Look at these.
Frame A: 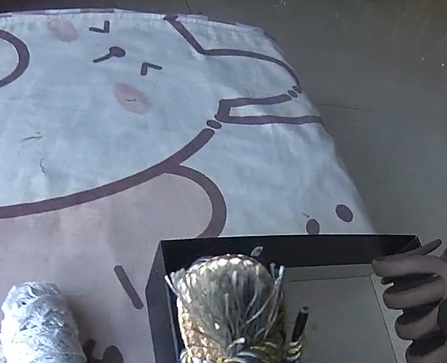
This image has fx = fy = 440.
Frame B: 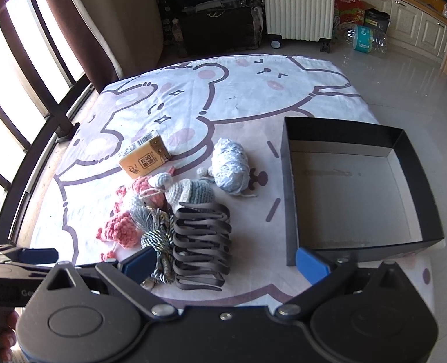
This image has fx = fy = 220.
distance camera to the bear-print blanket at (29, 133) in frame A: 353 millimetres.
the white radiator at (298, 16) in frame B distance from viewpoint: 774 millimetres.
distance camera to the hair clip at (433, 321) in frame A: 153 millimetres.
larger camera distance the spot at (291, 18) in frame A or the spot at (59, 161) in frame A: The spot at (291, 18) in frame A.
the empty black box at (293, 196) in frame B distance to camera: 201 millimetres.
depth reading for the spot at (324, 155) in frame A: 437 millimetres.
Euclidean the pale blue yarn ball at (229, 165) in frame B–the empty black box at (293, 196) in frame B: 98 millimetres.
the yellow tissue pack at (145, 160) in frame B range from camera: 310 millimetres.
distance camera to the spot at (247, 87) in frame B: 433 millimetres.
